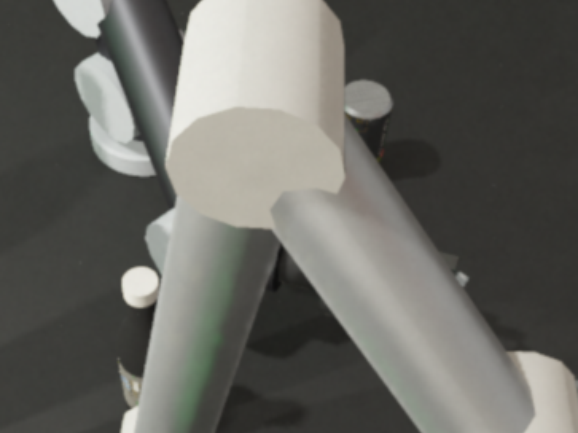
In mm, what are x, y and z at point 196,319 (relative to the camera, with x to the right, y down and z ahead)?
(-57, 64, 559)

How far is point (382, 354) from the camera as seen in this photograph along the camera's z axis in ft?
1.546

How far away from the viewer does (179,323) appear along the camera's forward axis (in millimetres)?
570

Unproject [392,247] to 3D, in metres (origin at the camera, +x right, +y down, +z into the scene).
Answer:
(0.052, 0.016, 0.452)

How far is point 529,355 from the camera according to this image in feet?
1.678

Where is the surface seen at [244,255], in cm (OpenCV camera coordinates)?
(-2.5, 2.2, 50.7)

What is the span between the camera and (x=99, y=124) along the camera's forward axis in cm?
114.6

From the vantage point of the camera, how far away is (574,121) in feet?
4.175

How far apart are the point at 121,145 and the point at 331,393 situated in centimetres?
41.7

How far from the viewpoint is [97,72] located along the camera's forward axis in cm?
106.7

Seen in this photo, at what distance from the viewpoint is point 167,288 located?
0.561 m

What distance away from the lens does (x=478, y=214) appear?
115.4 cm

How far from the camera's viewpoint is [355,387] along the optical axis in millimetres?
983
